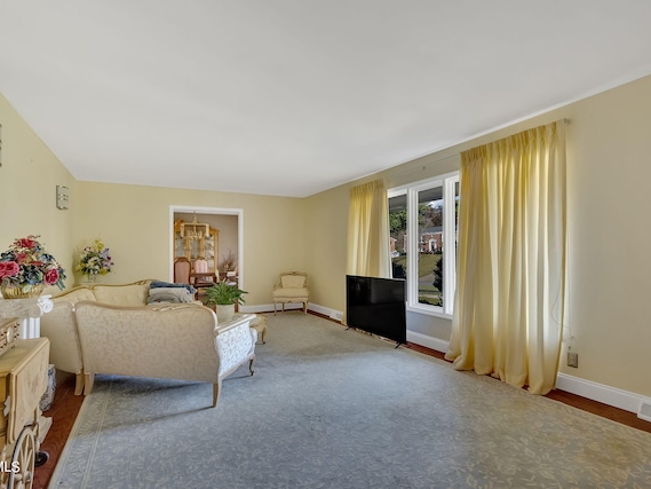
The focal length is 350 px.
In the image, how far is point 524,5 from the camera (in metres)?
1.81

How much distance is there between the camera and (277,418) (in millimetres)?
2739

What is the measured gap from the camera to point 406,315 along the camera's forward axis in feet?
16.6

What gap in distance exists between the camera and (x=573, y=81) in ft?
8.74

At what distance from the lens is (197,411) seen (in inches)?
113

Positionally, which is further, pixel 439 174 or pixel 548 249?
pixel 439 174

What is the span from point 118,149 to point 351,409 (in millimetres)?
4104

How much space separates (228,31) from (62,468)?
281 cm

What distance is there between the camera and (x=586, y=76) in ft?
8.48

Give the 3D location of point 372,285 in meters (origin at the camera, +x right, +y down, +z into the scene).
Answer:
(0.69, 0.61, 5.08)

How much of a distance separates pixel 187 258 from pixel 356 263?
5362mm

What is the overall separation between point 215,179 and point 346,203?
2411 millimetres

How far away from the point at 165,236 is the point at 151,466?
17.7 feet

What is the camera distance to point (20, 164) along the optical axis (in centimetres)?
316

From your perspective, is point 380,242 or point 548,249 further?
point 380,242

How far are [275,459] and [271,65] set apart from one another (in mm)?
2609

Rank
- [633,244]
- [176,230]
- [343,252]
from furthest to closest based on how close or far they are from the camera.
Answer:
[176,230], [343,252], [633,244]

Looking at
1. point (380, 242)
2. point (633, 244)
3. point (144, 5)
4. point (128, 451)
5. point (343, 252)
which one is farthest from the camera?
point (343, 252)

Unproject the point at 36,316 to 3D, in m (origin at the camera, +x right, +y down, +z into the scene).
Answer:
(-2.02, 0.50, 2.42)

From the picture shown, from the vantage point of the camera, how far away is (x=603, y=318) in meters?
2.90

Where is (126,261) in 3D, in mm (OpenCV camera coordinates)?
(-3752, 324, 6515)

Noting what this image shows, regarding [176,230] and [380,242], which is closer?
[380,242]

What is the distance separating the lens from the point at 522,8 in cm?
183
